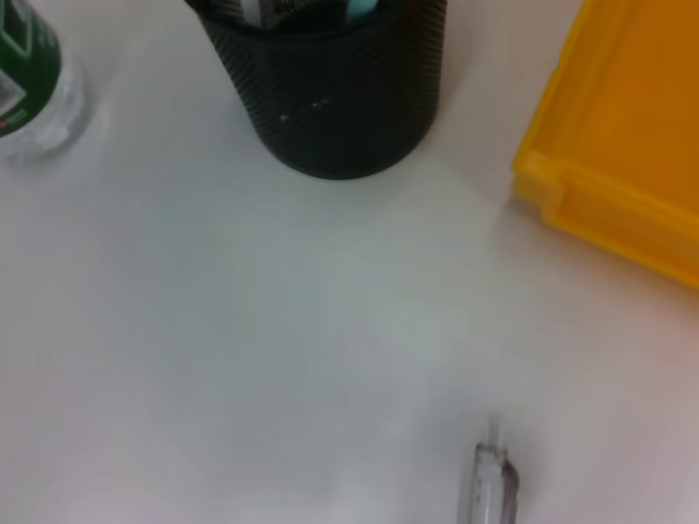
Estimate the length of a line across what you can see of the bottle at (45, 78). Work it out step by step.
Physical size ≈ 5.4 cm
Opposite edges: (45, 22), (45, 156)
Apparent size = 156 − 22 = 134 px
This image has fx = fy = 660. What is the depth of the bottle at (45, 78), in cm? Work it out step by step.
Depth = focal length × physical size ÷ apparent size = 660 × 5.4 ÷ 134 = 26.6 cm
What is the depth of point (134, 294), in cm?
25.9
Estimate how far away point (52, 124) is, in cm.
25.9
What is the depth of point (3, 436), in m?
0.25
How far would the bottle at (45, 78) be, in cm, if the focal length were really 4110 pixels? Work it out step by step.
Depth = focal length × physical size ÷ apparent size = 4110 × 5.4 ÷ 134 = 165.6 cm
